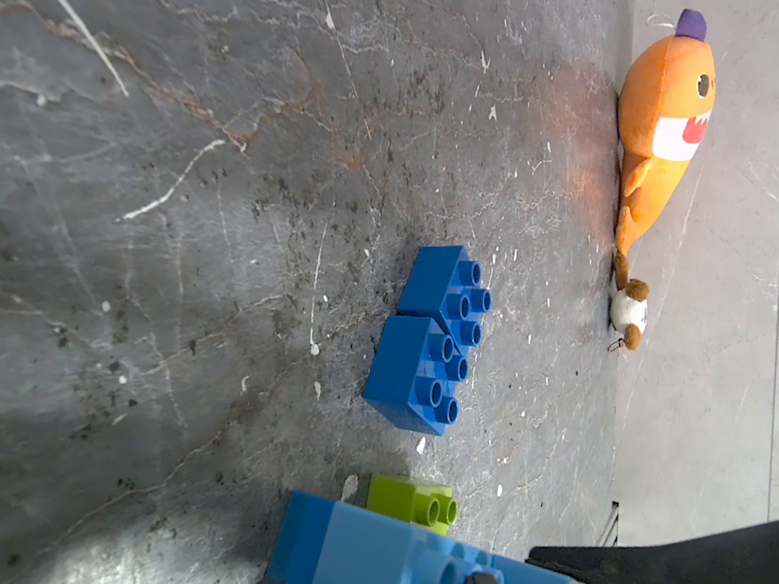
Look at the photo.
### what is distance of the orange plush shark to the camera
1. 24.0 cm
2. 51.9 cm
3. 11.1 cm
2. 51.9 cm

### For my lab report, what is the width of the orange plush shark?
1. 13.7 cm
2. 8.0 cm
2. 8.0 cm

